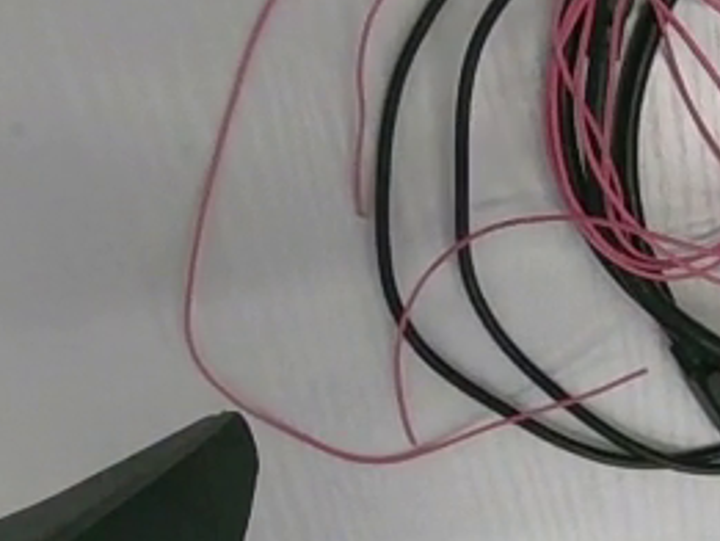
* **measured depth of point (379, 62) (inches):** 10
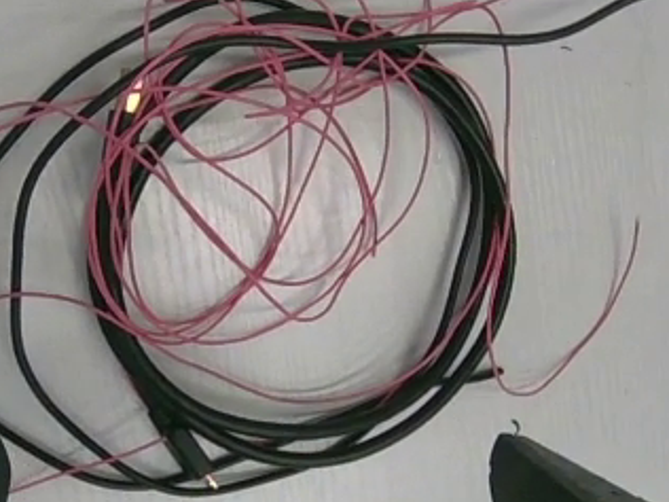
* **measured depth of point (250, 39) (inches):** 10
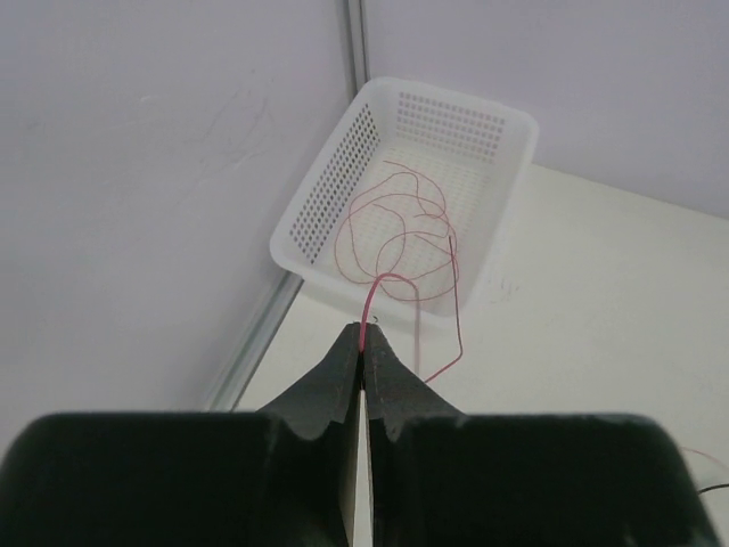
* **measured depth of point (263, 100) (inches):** 20
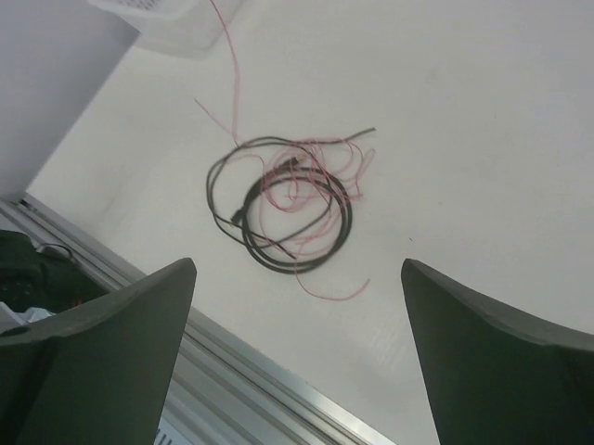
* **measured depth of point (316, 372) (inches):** 16
